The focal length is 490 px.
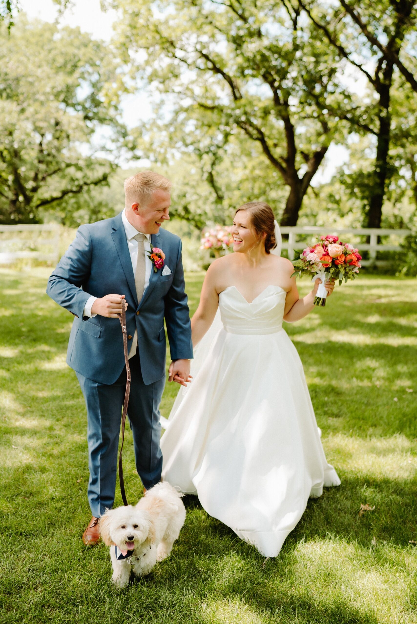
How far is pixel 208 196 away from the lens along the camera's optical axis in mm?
28266

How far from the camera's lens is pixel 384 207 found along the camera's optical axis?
4053 cm

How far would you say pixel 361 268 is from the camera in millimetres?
17469

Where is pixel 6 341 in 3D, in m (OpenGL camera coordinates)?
(-3.16, -0.46, -7.60)

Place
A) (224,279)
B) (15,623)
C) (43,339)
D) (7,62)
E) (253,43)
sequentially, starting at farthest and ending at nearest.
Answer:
(7,62)
(253,43)
(43,339)
(224,279)
(15,623)

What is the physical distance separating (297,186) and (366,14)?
23.8 feet

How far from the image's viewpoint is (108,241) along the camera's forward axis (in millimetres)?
2887

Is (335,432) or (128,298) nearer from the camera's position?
(128,298)

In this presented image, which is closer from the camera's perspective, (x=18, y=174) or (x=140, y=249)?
(x=140, y=249)

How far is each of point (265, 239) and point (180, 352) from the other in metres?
1.09

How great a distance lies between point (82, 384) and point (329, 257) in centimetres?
199

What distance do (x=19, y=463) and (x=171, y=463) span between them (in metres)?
1.39

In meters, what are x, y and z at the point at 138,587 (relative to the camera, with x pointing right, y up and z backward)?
(-0.40, -1.58, -2.79)

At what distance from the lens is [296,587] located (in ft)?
9.23

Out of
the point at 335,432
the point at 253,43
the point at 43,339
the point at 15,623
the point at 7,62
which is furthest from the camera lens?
the point at 7,62

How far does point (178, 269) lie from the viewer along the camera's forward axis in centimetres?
321

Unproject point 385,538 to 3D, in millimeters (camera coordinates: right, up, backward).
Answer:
(1202, -1546, -3309)

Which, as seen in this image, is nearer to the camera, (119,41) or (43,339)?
(43,339)

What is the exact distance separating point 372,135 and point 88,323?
25103mm

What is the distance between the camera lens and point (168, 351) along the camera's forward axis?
7.51 meters

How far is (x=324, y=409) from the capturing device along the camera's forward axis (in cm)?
543

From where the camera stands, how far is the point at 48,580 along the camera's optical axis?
2818 millimetres

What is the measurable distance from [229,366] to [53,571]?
172 centimetres
